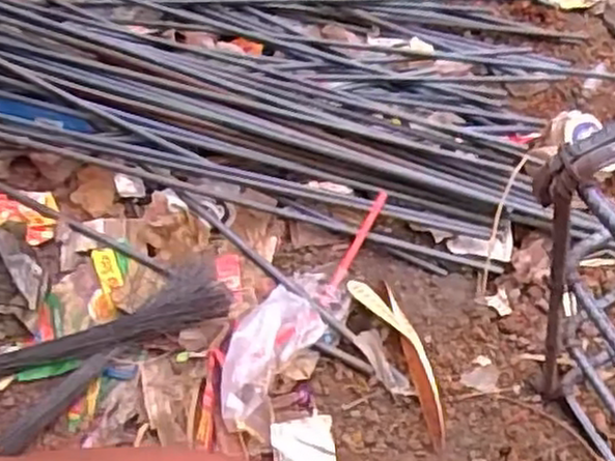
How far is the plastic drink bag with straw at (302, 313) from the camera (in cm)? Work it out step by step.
Edges: (379, 193), (238, 432)
Actual span ~ 25.0 cm
Span in pixels = sqrt((379 - 238)**2 + (432 - 193)**2) = 277 px
Focal length ~ 750 px
Distance = focal length * actual span / span in pixels = 750 * 25.0 / 277 = 67.7 cm
